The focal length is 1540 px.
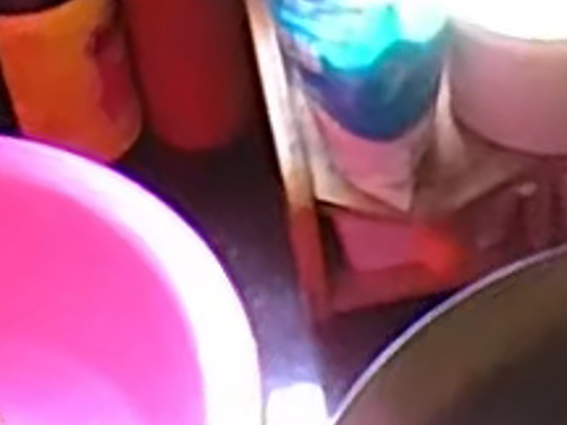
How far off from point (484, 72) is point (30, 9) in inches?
8.44

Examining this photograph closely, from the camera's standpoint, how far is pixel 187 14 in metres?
0.72

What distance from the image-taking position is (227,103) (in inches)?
29.50

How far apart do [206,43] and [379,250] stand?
0.13m

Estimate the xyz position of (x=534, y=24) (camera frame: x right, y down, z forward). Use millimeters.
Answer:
(98, -73, 595)

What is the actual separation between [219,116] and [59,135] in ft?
0.26

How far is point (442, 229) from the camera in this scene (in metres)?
0.67

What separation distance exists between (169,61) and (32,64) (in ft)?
0.22

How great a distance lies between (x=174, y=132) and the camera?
75.8 centimetres

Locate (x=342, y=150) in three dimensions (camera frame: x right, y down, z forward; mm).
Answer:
(25, -26, 642)

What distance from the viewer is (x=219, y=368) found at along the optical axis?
1.868ft

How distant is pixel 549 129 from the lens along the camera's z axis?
631 millimetres

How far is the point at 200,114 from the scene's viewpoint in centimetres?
74.9

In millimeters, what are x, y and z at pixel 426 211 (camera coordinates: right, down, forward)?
(60, -1, 648)

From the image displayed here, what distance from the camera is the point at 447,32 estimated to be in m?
0.60

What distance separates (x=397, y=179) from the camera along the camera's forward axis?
0.64 meters

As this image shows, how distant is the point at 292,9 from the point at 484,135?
0.344ft
